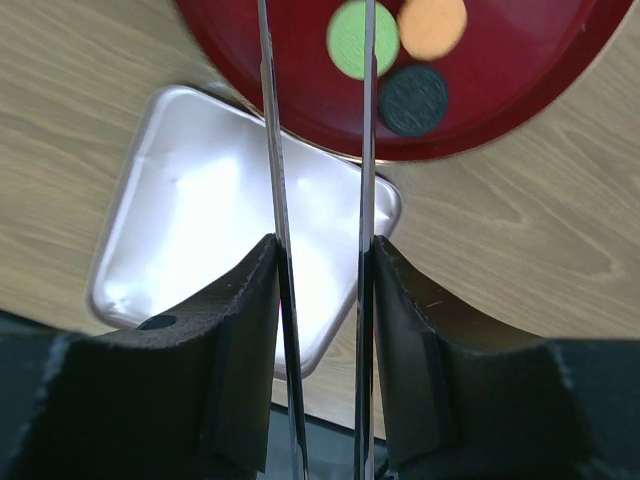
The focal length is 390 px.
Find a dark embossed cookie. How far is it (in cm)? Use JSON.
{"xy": [413, 98], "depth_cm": 24.5}
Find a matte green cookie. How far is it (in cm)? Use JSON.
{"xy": [360, 38], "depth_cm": 23.3}
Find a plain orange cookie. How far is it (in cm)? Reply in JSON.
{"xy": [432, 25], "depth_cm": 23.0}
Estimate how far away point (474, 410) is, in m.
0.05
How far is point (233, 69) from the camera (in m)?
0.23
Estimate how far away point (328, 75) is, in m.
0.24
